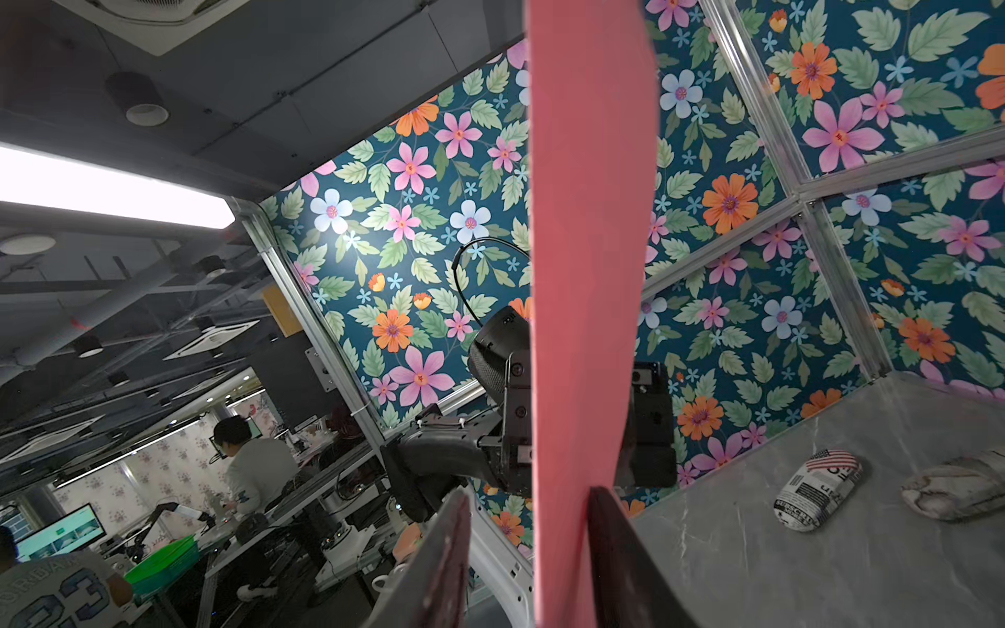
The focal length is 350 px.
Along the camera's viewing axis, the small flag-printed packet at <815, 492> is 0.557 meters out.
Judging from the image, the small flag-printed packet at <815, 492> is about 0.167 meters long.
